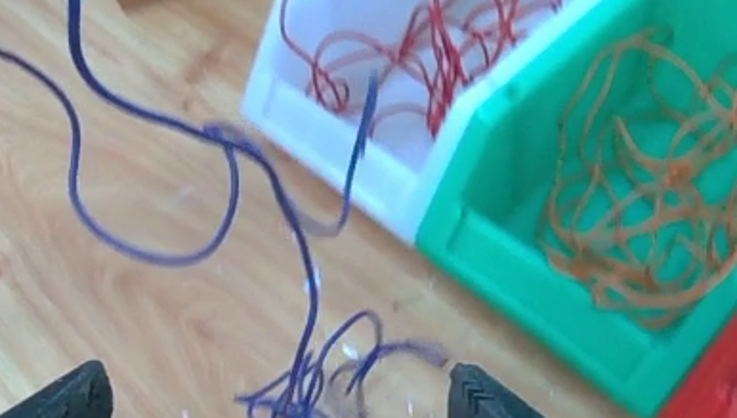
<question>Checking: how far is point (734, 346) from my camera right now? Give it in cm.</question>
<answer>28.4cm</answer>
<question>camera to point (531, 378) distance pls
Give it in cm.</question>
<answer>35.0cm</answer>
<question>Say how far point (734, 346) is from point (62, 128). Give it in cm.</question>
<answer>36.6cm</answer>
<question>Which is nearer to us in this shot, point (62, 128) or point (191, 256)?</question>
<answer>point (191, 256)</answer>
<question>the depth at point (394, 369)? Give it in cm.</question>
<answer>35.9cm</answer>
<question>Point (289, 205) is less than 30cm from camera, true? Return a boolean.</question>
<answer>false</answer>
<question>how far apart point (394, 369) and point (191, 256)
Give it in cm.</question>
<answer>12.0cm</answer>
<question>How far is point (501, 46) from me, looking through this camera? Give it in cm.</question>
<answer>43.8cm</answer>
